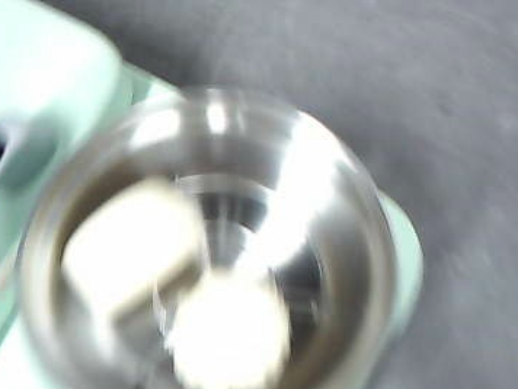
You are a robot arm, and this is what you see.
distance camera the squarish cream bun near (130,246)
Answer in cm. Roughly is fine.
28 centimeters

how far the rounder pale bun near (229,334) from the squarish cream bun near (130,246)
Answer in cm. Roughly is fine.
6 centimeters

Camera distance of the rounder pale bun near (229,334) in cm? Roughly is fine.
29 centimeters

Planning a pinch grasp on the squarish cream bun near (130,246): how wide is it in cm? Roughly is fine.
4 centimeters

